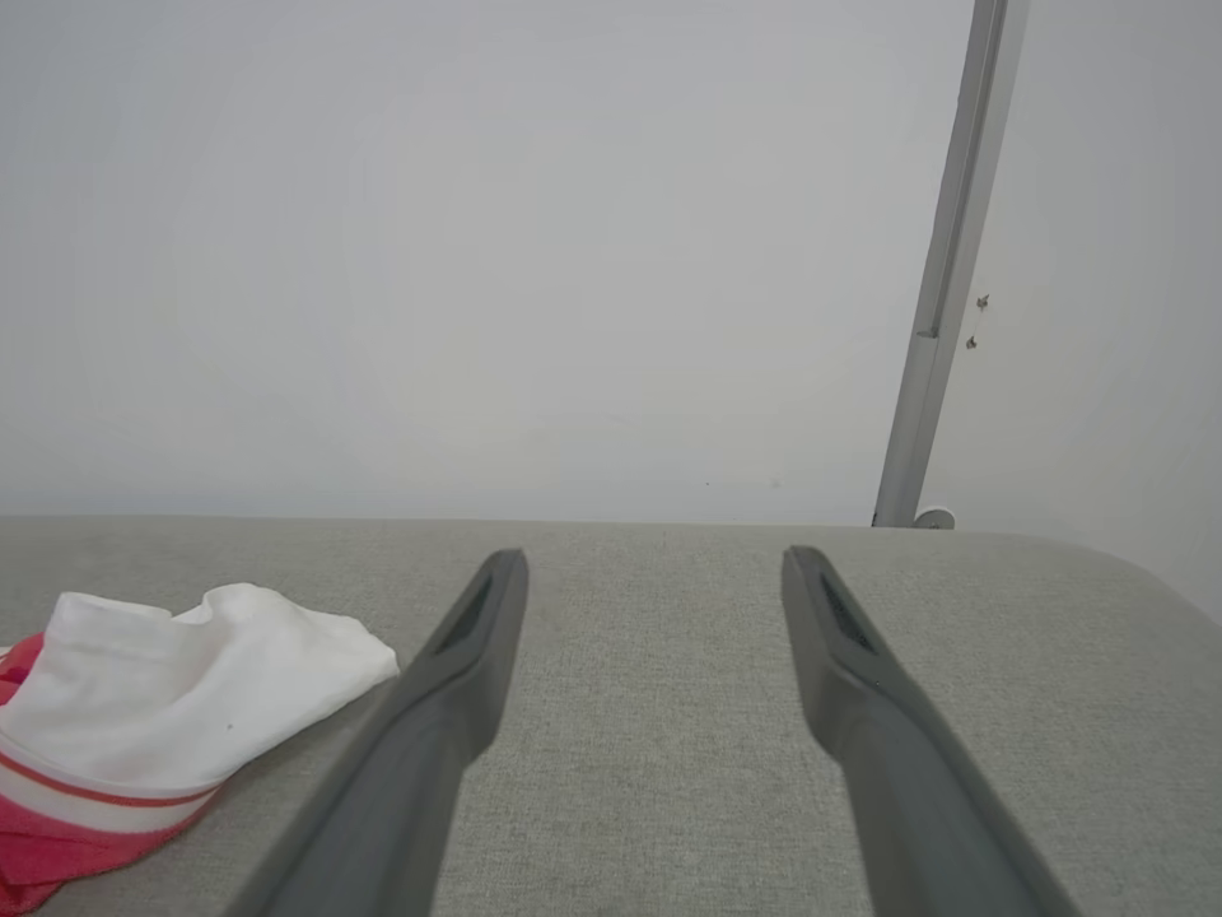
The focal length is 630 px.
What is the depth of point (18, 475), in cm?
60.6
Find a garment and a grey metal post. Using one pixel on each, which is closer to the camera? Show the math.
Garment: pixel (27, 755), depth ~ 20.4 cm
Grey metal post: pixel (938, 329), depth ~ 60.6 cm
Depths: 20.4 < 60.6
Answer: garment
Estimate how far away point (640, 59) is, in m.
0.458
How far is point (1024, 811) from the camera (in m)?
0.244
